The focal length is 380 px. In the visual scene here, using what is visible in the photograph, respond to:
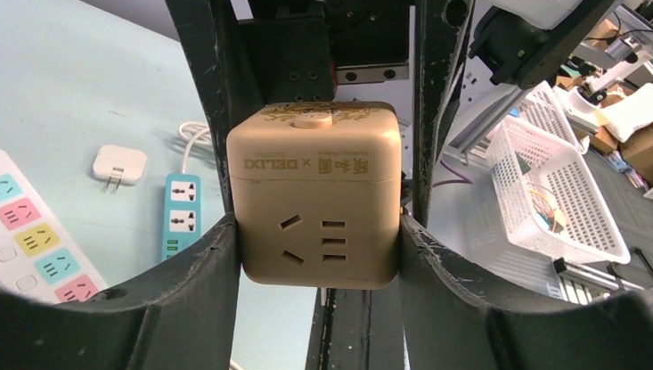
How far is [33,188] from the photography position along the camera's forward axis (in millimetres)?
477

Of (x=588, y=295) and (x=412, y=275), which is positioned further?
(x=588, y=295)

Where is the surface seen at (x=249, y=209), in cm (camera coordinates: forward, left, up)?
(12.9, 2.6, -0.8)

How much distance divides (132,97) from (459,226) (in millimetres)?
668

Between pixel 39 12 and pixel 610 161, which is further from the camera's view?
pixel 610 161

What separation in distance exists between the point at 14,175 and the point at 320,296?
0.434 metres

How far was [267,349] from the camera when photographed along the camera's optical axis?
1.658 feet

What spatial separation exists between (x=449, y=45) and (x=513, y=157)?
2.643ft

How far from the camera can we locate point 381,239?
126 millimetres

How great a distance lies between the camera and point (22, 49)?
624 mm

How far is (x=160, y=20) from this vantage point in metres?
0.797

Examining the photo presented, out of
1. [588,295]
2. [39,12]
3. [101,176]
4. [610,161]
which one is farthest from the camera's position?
[610,161]

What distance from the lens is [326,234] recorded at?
127 millimetres

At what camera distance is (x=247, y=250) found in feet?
0.399

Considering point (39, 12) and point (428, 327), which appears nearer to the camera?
point (428, 327)

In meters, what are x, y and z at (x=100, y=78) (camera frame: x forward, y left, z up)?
(0.652, 0.390, 0.183)

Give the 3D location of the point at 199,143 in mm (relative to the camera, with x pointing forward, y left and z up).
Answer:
(629, 208, 69)

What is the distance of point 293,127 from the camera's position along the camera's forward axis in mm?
125

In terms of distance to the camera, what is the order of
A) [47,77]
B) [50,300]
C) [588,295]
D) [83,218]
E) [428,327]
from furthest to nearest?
[588,295]
[47,77]
[83,218]
[50,300]
[428,327]

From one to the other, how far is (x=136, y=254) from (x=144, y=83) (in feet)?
1.107

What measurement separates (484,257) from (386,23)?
692mm

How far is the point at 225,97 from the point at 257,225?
0.057 m

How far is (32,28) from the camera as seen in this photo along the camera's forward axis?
25.85 inches
